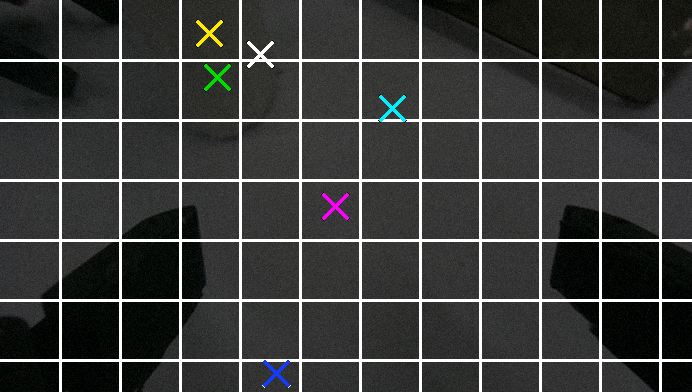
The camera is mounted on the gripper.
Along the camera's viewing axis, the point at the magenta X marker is 7 inches out.
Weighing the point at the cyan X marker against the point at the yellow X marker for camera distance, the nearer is the point at the yellow X marker.
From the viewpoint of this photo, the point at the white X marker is 7 inches away.
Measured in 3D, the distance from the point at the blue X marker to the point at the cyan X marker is 6 inches.
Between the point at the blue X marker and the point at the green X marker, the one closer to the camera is the point at the blue X marker.
